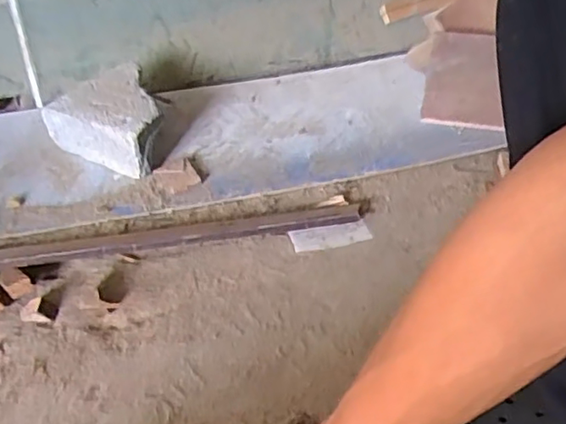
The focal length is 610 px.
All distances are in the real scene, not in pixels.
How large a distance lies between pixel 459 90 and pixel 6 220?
580 mm

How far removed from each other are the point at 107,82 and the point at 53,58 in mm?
121

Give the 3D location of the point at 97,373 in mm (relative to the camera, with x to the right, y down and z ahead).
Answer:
(-177, 156, 596)

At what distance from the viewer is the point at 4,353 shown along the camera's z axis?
24.14 inches

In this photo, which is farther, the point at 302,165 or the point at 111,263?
the point at 302,165

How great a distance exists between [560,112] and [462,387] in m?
0.14

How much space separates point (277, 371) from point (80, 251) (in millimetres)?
252

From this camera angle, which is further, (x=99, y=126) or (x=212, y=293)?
(x=99, y=126)

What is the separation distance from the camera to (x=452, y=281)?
27.2 cm

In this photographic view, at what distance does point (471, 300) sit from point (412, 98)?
2.060 ft

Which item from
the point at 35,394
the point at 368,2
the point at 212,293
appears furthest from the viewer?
the point at 368,2

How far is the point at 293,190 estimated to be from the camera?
2.449 feet

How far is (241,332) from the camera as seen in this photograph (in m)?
0.62

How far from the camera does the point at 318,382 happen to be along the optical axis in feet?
1.90

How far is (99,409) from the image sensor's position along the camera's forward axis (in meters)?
0.57

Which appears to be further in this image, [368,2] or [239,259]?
[368,2]

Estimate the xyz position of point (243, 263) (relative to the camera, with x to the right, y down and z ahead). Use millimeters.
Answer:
(-43, 57, 680)

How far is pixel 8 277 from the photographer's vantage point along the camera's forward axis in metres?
0.67

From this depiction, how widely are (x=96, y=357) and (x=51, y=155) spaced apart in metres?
0.30

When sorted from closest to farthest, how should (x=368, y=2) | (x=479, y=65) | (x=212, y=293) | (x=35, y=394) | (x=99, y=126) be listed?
(x=35, y=394)
(x=212, y=293)
(x=99, y=126)
(x=479, y=65)
(x=368, y=2)

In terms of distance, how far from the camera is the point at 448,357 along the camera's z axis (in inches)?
11.11

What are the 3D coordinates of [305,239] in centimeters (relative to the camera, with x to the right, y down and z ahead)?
(2.6, 3.2, 69.3)

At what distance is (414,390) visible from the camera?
0.30 m
